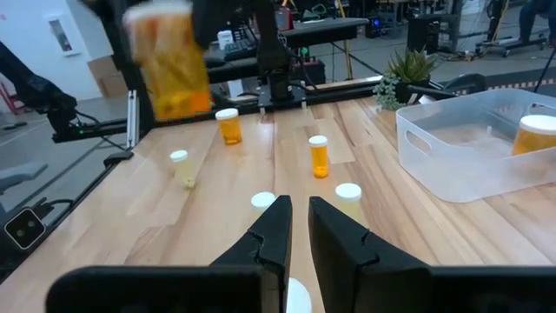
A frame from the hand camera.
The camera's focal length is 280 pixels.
Would the bottle at 178,156 have to move rightward in the image to sit directly above or below the white cap at 348,190? yes
If the white cap at 348,190 were pulled directly toward the bottle at 178,156, would it move to the right or left in the image? left
